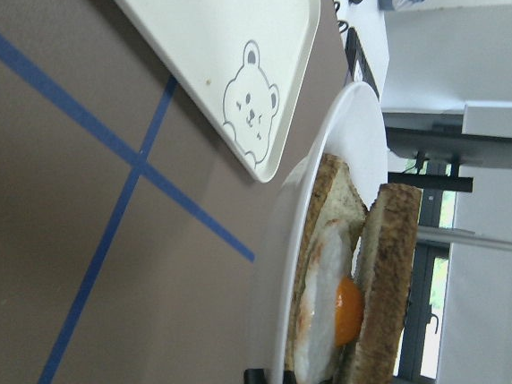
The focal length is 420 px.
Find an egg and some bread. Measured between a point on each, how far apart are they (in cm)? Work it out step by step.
Egg: pixel (315, 353), depth ≈ 15.0 cm
Bread: pixel (383, 272), depth ≈ 16.1 cm
Offset in the image plane ≈ 3.9 cm
Depth offset = 16.1 − 15.0 = 1.1 cm
Distance = √(offset in the image plane² + depth offset²) = √(3.9² + 1.1²) = 4.1 cm
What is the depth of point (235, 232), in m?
0.431
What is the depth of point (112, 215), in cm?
26.9
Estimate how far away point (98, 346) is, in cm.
26.3
